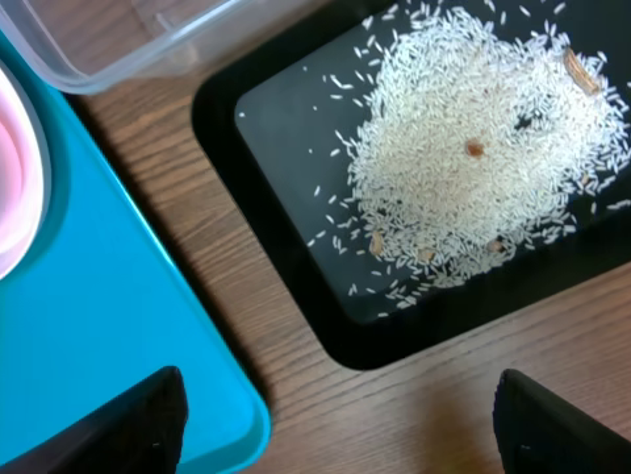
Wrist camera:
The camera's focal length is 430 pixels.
> Vertical offset of the black tray at column 260, row 90 w.r.t. gripper axis, tool frame.
Up by 1.8 inches
> From the camera, how far is the teal tray at column 40, row 346?
About 12.3 inches
> State the lateral offset of the black tray at column 260, row 90 with respect to the gripper tips.
Left by 1.8 inches
> Need to know: does aligning with the teal tray at column 40, row 346 require a leftward move of the jaws?
Yes
